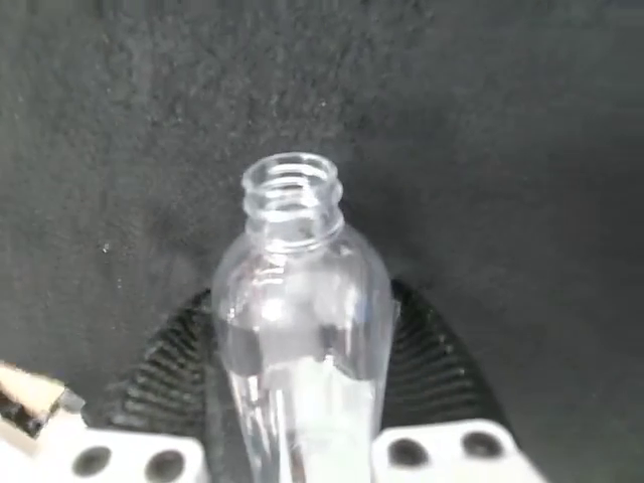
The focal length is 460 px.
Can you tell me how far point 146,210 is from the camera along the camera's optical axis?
13.4 cm

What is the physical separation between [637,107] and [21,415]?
0.258 meters

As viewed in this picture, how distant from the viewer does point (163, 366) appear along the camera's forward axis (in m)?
0.099

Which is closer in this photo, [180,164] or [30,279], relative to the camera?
[180,164]

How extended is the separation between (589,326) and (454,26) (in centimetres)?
9.4

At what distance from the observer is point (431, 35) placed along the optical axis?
0.098 meters

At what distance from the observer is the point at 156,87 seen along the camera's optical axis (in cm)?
11.2

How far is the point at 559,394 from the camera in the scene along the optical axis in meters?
0.150

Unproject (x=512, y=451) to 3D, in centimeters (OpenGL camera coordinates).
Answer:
(3.3, -3.6, -7.7)

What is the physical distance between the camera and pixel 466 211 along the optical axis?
0.119 metres

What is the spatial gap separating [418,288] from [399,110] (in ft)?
0.176

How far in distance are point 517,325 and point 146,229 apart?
11.5 centimetres

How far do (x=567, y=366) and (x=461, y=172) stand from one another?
0.248 ft

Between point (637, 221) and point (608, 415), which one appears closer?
point (637, 221)

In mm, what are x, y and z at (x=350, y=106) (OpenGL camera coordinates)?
(8, 31, -109)

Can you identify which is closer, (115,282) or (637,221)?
(637,221)

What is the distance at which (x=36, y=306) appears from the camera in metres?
0.166

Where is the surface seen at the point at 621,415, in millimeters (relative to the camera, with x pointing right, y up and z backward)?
(100, -59, -150)

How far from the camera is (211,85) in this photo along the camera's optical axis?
110 mm

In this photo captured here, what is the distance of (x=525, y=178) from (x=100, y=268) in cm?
13.0

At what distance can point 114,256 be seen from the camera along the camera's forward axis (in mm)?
145
